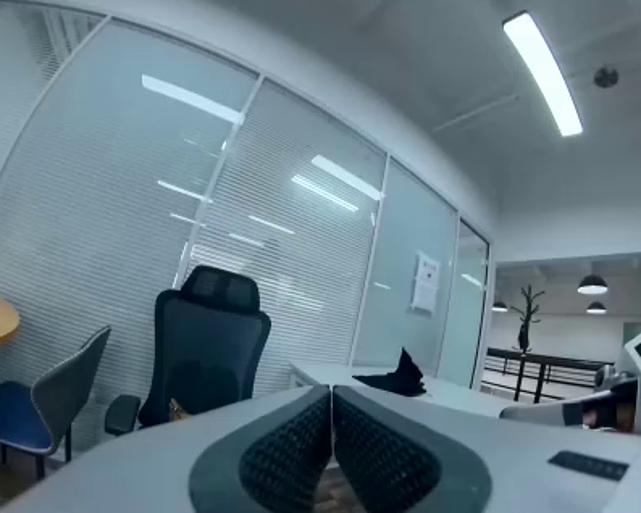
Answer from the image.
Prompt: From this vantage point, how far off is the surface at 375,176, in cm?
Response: 181.9 centimeters

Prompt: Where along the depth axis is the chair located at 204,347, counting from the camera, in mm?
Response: 973 millimeters

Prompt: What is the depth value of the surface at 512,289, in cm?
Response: 305.3 centimeters

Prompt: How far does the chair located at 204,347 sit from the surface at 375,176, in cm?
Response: 162.0 centimeters

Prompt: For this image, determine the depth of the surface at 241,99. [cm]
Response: 131.7 centimeters

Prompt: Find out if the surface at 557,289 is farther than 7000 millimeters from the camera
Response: No

